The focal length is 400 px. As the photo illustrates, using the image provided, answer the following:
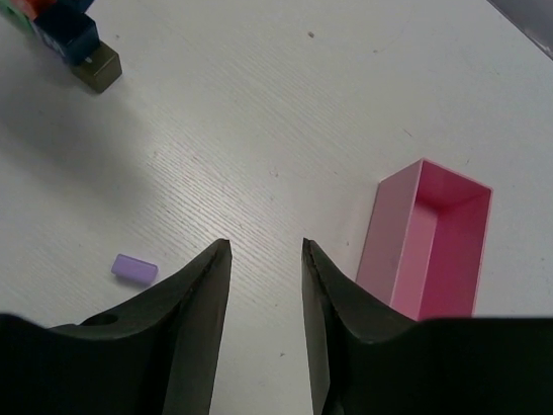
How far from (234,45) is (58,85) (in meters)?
0.160

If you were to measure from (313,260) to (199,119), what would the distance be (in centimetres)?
26.7

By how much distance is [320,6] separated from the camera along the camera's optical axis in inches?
16.45

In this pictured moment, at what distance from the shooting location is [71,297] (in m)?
0.301

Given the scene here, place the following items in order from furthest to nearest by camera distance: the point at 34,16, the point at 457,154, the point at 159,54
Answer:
the point at 457,154 → the point at 159,54 → the point at 34,16

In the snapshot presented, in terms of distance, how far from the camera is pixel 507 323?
34mm

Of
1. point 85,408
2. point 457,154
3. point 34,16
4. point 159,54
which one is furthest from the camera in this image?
point 457,154

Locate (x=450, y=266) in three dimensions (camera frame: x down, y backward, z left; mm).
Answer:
(53, -353, -156)

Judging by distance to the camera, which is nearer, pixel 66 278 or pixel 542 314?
pixel 66 278

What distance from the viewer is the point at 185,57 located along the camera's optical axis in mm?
366

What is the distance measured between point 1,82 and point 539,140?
1.819 ft

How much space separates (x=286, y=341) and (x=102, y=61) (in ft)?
0.899

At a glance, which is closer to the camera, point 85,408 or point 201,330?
point 85,408

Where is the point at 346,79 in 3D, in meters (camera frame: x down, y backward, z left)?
(-0.132, -0.406, -0.072)

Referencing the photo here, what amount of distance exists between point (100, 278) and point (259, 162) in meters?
0.164

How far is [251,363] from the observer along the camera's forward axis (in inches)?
12.79

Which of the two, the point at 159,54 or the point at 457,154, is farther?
the point at 457,154

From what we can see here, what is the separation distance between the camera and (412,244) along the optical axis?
1.257 feet

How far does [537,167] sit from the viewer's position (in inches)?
17.77

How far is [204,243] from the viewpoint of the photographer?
335 millimetres

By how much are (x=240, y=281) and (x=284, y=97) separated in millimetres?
180

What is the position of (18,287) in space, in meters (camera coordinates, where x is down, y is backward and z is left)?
(0.060, -0.293, 0.191)

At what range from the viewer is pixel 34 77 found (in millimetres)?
327
